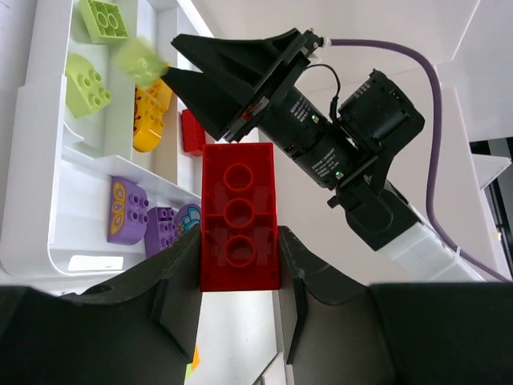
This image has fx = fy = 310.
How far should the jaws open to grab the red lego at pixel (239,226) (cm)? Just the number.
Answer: 3.2
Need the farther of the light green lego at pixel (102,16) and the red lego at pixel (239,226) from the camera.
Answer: light green lego
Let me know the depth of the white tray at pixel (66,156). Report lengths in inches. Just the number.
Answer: 9.9
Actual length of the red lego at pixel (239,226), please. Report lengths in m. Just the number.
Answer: 0.066
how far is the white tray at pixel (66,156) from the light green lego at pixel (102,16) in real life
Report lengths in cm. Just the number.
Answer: 14.0
